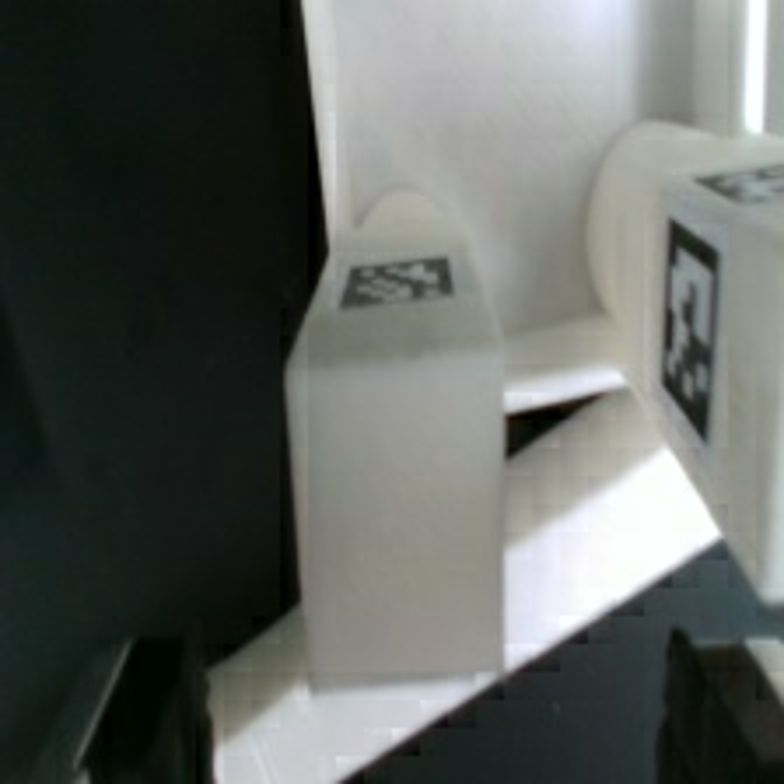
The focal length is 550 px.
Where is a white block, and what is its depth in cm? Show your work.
Pixel: (397, 421)
Edges: (295, 458), (502, 458)
Apparent size = 502 - 295 = 207 px
True size ~ 2.9 cm
Depth = focal length * true size / apparent size = 550 * 2.9 / 207 = 7.7 cm
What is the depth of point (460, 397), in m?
0.076
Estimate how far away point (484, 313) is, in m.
0.085
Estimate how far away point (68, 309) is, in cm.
16.7
